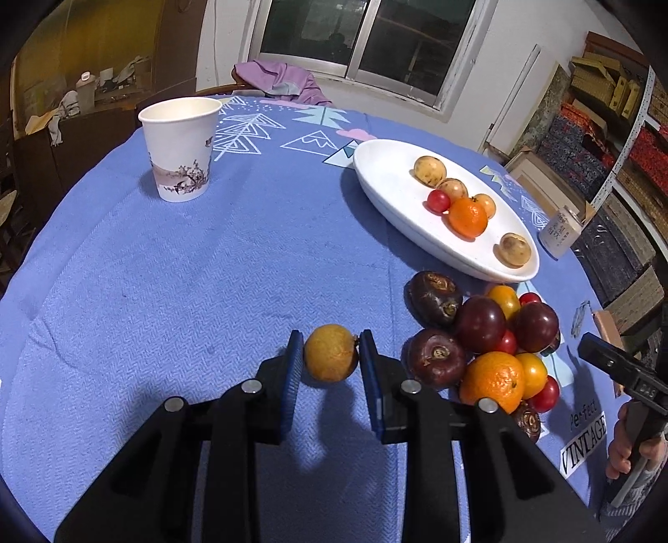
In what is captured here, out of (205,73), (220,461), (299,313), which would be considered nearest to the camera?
(220,461)

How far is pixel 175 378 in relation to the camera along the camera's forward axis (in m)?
0.112

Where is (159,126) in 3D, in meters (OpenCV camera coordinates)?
(-0.125, -0.109, 0.133)

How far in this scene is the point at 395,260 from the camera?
21.2 centimetres

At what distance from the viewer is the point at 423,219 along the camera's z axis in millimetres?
254

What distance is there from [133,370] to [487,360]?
0.209 meters

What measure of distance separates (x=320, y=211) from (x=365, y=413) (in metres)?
0.172

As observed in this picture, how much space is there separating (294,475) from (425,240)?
0.183 m

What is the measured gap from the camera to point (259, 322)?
0.148 m

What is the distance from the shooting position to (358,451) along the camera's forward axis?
0.113m

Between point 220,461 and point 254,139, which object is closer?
point 220,461

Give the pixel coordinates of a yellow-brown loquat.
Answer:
[330,352]

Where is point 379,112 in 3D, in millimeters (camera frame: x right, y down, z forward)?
(262, -870, 1154)

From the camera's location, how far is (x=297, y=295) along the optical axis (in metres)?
0.168

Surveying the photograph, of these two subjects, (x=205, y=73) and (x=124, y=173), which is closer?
(x=124, y=173)

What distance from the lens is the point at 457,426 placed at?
6.1cm

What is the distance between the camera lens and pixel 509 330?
0.525 feet

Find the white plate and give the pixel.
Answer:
(388, 196)

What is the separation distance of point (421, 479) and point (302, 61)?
5.071 feet
